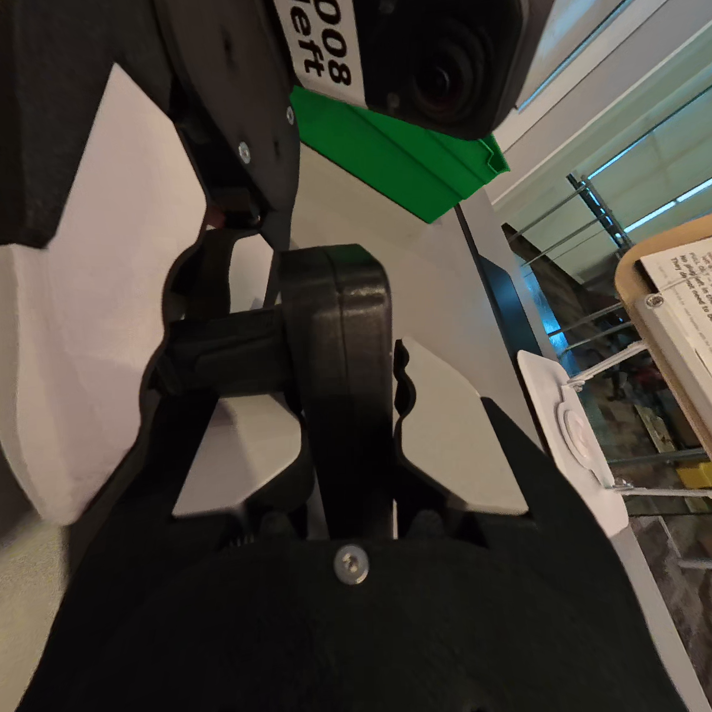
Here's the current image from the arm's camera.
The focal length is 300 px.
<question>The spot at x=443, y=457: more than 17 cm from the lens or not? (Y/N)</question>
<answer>N</answer>
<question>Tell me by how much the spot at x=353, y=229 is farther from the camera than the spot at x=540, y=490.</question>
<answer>21.5 cm</answer>
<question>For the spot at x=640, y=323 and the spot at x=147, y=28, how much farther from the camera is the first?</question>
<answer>23.3 cm</answer>
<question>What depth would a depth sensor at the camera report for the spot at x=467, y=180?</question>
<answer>33.1 cm</answer>
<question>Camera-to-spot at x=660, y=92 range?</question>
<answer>233.7 cm</answer>
